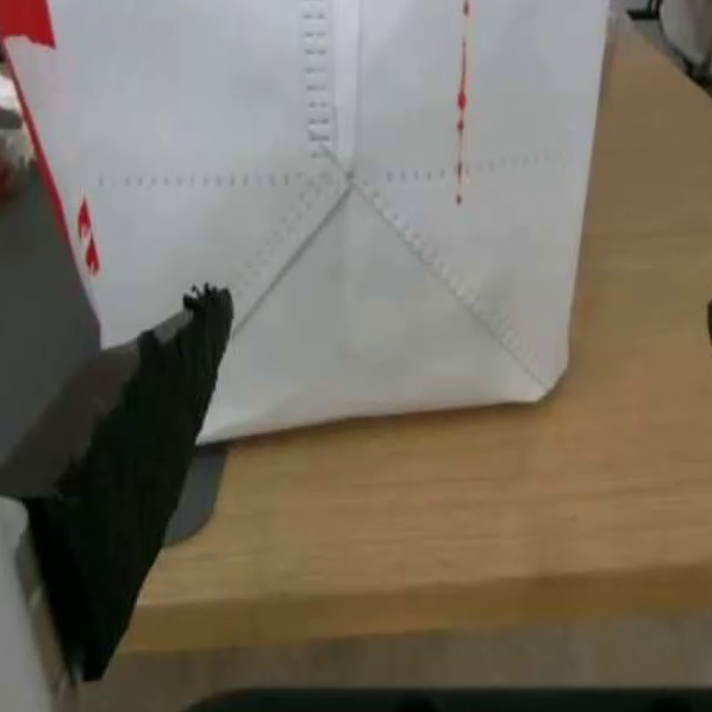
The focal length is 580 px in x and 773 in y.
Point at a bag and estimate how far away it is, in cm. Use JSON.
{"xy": [310, 93], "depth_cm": 20.5}
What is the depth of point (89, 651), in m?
0.076
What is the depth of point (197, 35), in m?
0.194
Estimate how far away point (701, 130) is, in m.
0.510
